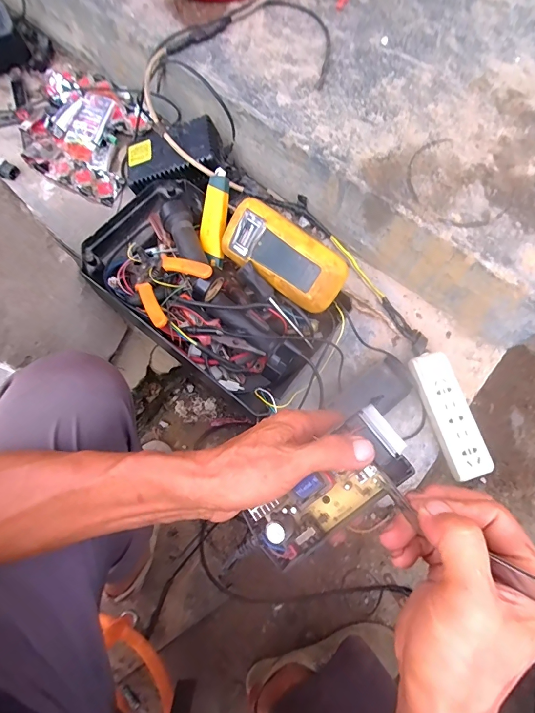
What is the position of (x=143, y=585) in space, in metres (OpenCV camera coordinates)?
(-0.229, 0.426, 0.702)

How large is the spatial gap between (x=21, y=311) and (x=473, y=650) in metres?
0.507

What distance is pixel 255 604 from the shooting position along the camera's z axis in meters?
0.697

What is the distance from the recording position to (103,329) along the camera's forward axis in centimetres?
61.8

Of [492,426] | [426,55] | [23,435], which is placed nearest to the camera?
[23,435]

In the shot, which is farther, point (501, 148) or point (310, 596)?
point (310, 596)

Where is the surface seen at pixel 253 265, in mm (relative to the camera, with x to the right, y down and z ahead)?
(-18, -122, 504)

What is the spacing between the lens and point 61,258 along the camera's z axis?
1.559 feet

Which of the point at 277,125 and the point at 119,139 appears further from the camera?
the point at 119,139

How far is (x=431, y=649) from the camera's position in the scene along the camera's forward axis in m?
0.193

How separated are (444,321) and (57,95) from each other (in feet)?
2.588

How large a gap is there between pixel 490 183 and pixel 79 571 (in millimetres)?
698

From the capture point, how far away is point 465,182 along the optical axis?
0.531 metres

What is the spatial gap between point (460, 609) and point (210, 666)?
68.0 centimetres

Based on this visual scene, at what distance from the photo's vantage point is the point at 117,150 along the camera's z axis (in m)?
0.686

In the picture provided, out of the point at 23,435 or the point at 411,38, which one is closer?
the point at 23,435

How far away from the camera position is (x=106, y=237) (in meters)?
0.542

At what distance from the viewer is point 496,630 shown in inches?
7.33

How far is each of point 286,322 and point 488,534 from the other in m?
0.358

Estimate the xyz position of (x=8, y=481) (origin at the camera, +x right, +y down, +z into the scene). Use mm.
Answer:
(-192, 93, 280)

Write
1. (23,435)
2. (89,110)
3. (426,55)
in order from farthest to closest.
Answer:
1. (89,110)
2. (426,55)
3. (23,435)

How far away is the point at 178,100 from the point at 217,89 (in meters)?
0.124

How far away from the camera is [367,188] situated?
1.727 ft
